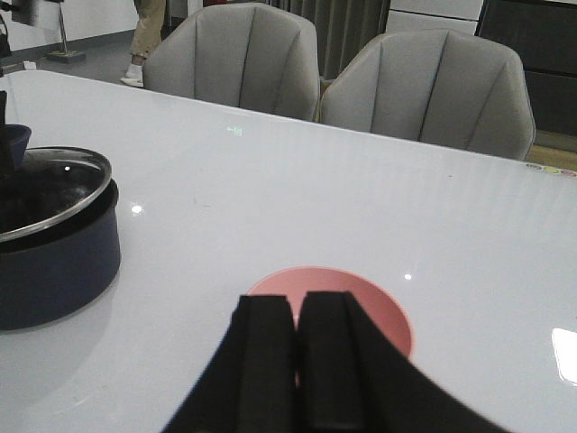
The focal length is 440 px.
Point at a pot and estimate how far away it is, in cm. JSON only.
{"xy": [59, 234], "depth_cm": 36.8}
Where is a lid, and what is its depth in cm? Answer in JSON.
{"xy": [57, 180], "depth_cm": 40.4}
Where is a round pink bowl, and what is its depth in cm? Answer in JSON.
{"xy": [293, 281], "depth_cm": 39.5}
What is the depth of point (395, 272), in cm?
49.8
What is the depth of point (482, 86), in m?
1.028
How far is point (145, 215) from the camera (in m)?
0.563
